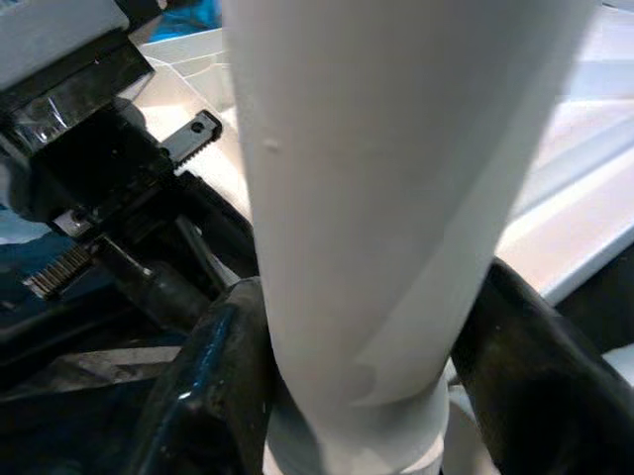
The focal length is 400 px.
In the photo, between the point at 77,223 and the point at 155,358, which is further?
the point at 155,358

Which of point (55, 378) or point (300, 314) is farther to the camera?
point (55, 378)

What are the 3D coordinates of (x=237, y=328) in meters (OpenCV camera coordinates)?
(-0.013, 0.015, 0.065)

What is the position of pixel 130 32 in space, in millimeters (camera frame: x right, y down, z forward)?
(-47, -51, 101)

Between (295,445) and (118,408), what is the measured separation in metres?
0.19

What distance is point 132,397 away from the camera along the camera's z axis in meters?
0.22

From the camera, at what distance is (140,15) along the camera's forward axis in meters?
0.10

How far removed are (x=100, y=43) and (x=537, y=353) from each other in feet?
0.37

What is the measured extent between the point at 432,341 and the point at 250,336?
0.096 ft

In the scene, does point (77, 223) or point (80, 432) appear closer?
point (77, 223)

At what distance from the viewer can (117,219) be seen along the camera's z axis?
0.13 m

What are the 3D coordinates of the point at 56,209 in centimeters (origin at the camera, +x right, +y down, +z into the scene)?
(-9.0, -0.8, 13.8)

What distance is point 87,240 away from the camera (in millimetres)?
130

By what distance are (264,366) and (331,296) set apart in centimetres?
2.1

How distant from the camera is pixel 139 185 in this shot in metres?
0.13

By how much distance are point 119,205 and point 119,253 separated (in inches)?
0.73

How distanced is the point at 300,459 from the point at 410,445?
0.069 ft

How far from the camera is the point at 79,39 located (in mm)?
93

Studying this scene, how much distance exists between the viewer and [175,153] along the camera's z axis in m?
0.16

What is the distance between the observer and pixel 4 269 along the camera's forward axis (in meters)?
0.25

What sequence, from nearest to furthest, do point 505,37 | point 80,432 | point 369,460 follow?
point 505,37 < point 369,460 < point 80,432

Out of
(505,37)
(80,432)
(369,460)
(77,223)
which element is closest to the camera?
(505,37)

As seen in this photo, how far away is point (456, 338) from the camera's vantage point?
0.07 meters
